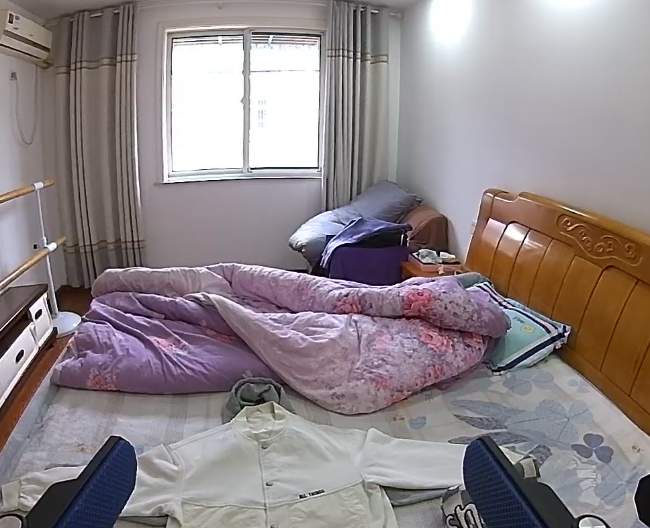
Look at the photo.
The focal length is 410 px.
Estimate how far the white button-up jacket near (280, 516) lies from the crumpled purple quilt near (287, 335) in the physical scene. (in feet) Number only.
1.9
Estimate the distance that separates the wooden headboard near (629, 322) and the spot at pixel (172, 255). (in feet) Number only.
9.3
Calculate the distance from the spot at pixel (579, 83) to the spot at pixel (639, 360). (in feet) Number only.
3.4
